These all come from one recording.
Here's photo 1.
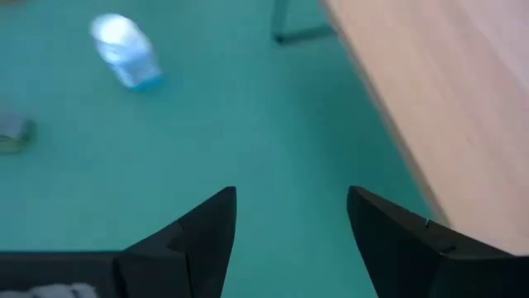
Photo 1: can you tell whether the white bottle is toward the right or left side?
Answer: Left
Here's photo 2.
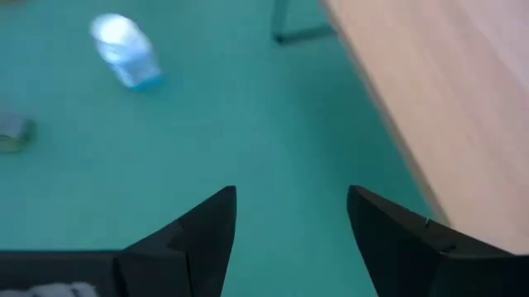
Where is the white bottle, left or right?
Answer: Left
